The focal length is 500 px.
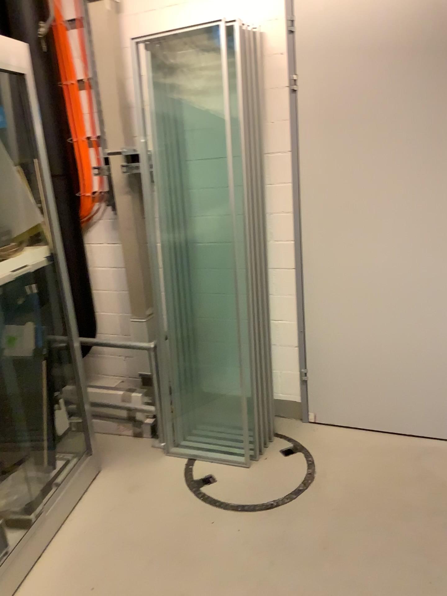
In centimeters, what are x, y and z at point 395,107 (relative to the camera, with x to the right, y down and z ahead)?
(76, -81, 218)

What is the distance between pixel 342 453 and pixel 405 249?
106 cm

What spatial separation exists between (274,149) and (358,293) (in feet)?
2.72

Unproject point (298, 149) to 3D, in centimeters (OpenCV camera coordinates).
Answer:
(37, -69, 240)

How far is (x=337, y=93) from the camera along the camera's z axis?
2.26 metres

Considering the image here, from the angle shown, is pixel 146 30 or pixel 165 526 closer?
pixel 165 526

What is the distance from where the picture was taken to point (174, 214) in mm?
2688

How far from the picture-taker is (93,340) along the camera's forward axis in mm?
3146

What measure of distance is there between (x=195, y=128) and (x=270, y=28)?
0.60 m

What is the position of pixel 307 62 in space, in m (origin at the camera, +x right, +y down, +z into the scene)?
(0.39, -1.04, 2.27)

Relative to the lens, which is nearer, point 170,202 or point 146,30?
point 146,30

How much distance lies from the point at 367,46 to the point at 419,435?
1.90 m

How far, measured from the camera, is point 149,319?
265 centimetres

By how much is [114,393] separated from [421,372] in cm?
175

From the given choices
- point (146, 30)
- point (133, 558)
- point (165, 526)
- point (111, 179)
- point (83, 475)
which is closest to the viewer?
point (133, 558)

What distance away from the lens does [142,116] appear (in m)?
2.39

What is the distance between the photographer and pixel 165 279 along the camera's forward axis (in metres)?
2.54

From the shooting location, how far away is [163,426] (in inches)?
104

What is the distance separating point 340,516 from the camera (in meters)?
2.06

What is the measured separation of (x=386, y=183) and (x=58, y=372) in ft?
7.38

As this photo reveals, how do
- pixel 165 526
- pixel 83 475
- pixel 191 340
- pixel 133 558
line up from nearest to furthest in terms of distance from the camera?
pixel 133 558
pixel 165 526
pixel 83 475
pixel 191 340

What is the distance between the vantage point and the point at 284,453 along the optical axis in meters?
2.52

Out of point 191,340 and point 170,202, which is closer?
point 170,202
